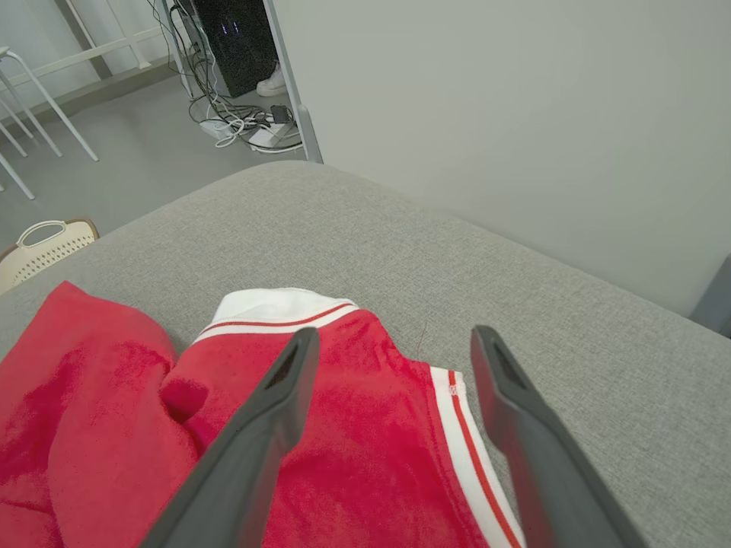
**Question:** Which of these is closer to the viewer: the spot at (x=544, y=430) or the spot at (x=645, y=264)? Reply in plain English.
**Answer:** the spot at (x=544, y=430)

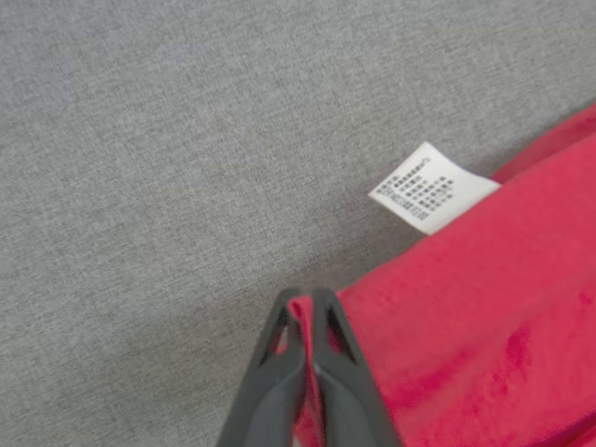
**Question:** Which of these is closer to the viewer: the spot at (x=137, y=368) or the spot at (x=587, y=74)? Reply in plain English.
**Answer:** the spot at (x=137, y=368)

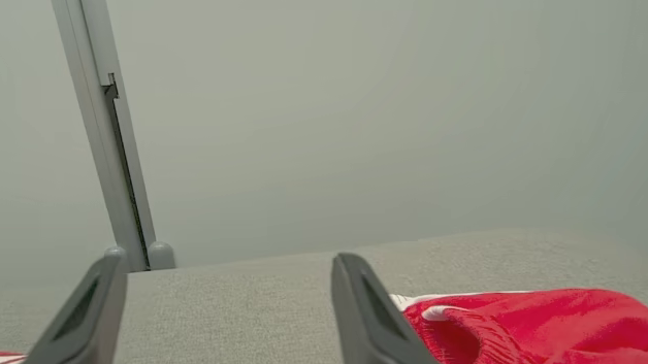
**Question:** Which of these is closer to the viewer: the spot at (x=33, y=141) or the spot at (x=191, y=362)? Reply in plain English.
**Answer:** the spot at (x=191, y=362)

